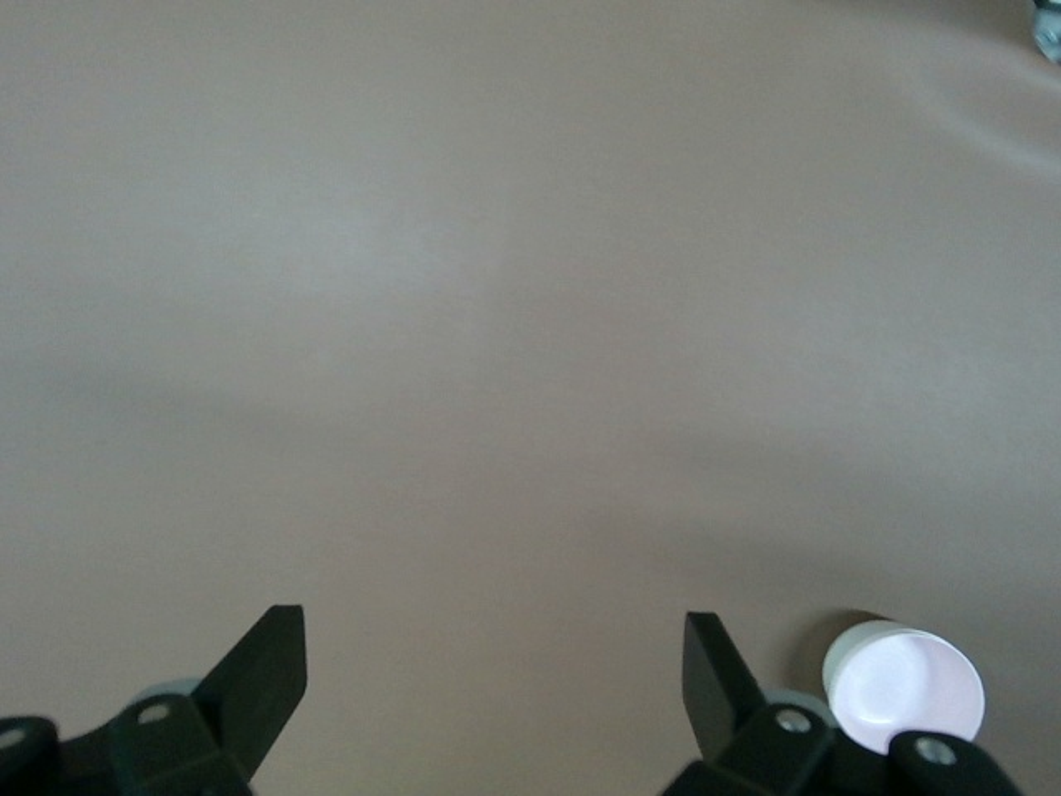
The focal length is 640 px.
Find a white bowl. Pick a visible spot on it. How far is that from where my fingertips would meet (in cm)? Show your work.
Where the fingertips would meet: pixel (495, 648), depth ≈ 16.4 cm
White bowl: pixel (897, 679), depth ≈ 54.6 cm
Forward = object depth - fingertip depth = 54.6 - 16.4 = 38.2 cm
Right of the fingertips ≈ 32.1 cm
Down from the fingertips ≈ 17.3 cm
Total distance = √(forward² + right² + down²) = √(38.2² + 32.1² + 17.3²) = 52.8 cm
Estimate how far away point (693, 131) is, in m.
0.533
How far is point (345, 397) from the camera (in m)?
0.571
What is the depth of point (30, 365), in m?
0.582
